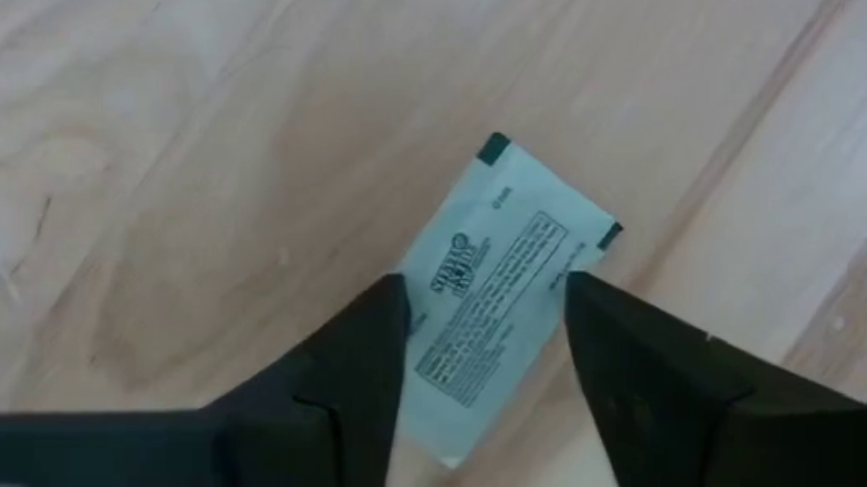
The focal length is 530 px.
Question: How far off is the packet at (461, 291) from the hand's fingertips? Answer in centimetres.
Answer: 1.2

